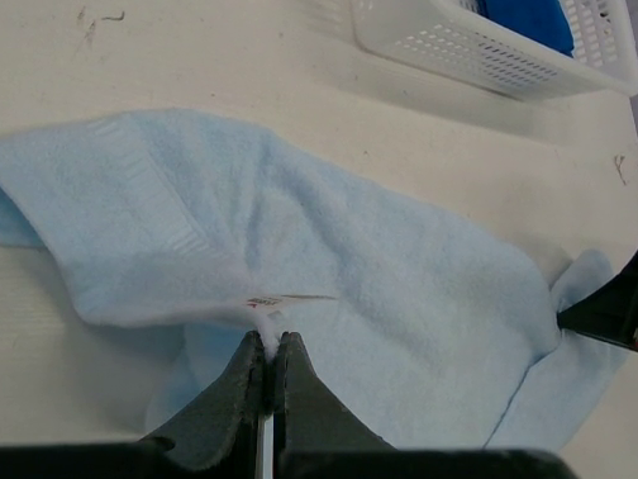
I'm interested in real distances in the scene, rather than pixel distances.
point (223, 404) → point (491, 28) length: 36 centimetres
point (306, 3) z distance from camera: 41 centimetres
point (519, 441) distance from lens: 44 centimetres
point (596, 186) distance from viewpoint: 65 centimetres
point (491, 28) z-depth: 36 centimetres
farther from camera (point (336, 91) vs point (237, 103)): Point (336, 91)
